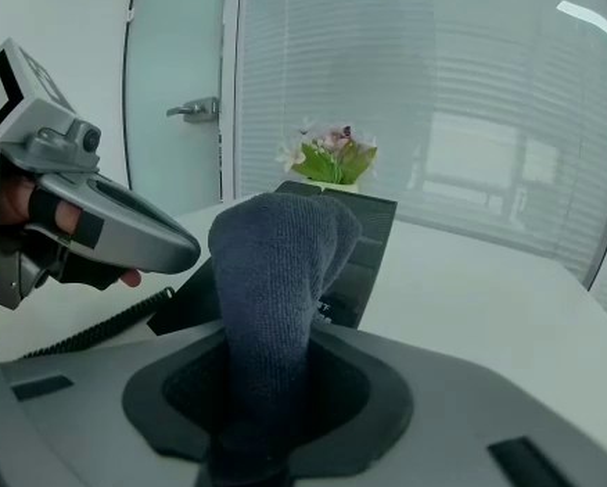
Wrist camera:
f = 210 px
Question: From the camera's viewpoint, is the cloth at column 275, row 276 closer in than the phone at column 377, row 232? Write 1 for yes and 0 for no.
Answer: 1

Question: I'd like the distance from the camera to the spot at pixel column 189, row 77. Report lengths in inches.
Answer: 21.2 inches

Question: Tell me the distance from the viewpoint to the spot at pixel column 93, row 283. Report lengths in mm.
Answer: 118 millimeters

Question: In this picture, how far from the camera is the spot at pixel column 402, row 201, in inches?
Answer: 18.3 inches

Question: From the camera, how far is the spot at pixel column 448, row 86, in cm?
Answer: 32.4 centimeters

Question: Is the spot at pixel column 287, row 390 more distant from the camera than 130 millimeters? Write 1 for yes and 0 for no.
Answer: 0

